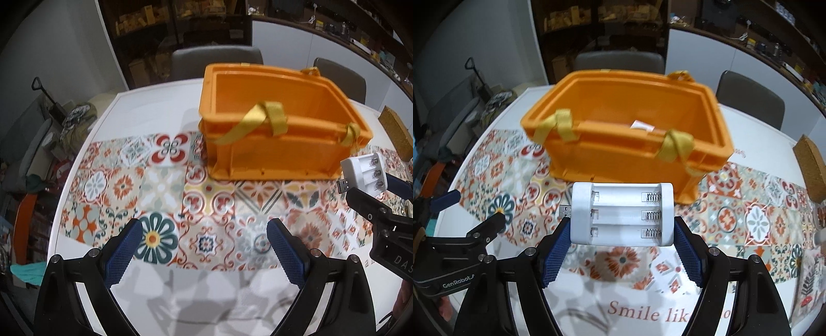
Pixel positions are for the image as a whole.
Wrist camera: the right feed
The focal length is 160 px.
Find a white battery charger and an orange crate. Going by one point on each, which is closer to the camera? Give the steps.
White battery charger: pixel (622, 214), depth ≈ 10.9 cm
Orange crate: pixel (629, 160), depth ≈ 21.3 cm
Comparison: 10.9 < 21.3
Closer: white battery charger
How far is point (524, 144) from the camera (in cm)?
36.9
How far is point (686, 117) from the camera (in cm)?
30.3
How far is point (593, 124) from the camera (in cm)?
17.3
